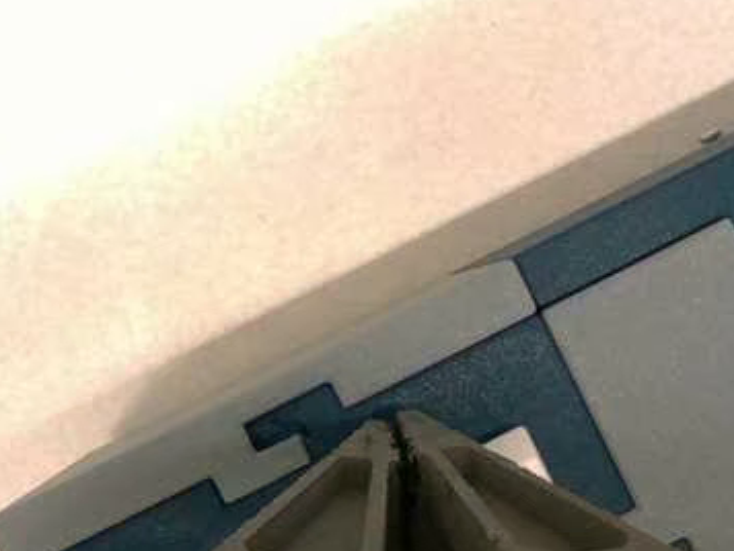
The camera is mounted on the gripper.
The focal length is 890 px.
<question>Judge whether the point at [19, 286] lies more than 10 cm away from the camera. (Y/N)</question>
<answer>Y.</answer>
<question>Given 50 cm, is the point at [159, 276] nearer the camera than that? (Y/N)</question>
<answer>Y.</answer>
<question>Is the point at [132, 270] less than 40 cm out from the lens? (Y/N)</question>
<answer>Y.</answer>
<question>How far back from the lens is the point at [151, 494]? (Unit: centimeters) Just the number.</question>
<answer>13.9</answer>
<question>If I'm looking through this camera, how far away is the point at [33, 173]? (Unit: centimeters) Just the number.</question>
<answer>22.3</answer>
<question>What distance is the point at [459, 453] from the camera at? (Unit: centimeters) Just the number.</question>
<answer>11.8</answer>
